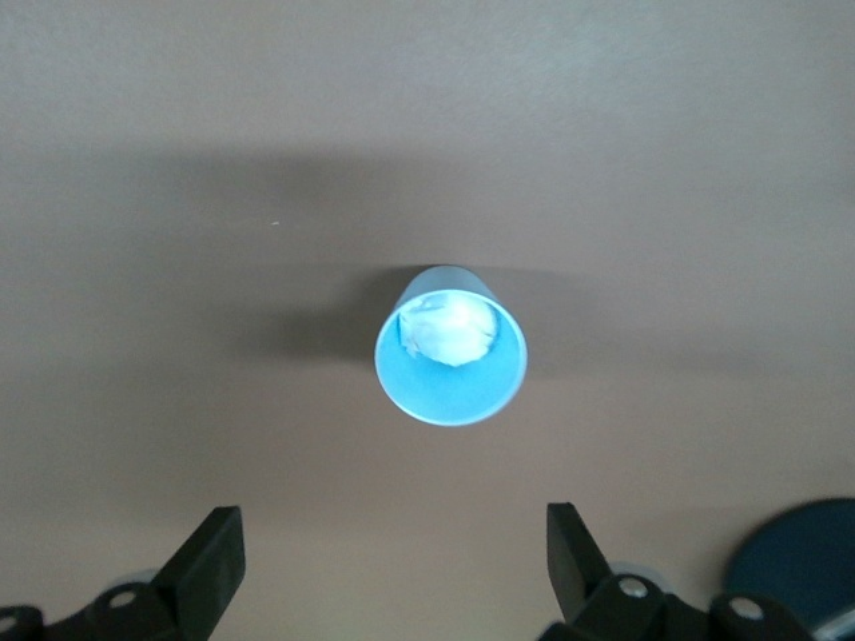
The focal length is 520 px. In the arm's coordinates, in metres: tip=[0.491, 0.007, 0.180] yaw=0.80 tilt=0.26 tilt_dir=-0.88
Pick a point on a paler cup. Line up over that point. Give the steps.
Paler cup: pixel (450, 345)
Going straight down, the gripper lands at: (417, 329)
Error right in the picture: about 0.020 m
Error up in the picture: about -0.009 m
Picture right, in the arm's axes = (cos(yaw), sin(yaw)) = (cos(0.80), sin(0.80)) = (0.697, 0.717)
Picture up, in the arm's axes = (-sin(yaw), cos(yaw)) = (-0.717, 0.697)
Move = error right * picture right + error up * picture up = 0.020 * (0.697, 0.717) + (-0.009) * (-0.717, 0.697) = (0.020, 0.008) m
Target = tip + move = (0.491, 0.007) + (0.020, 0.008) = (0.511, 0.015) m
Length of the move = sqrt(0.020^2 + 0.008^2) = 0.022 m
Lined up to begin with (within 0.02 m)? 0.022 >= 0.02, so no
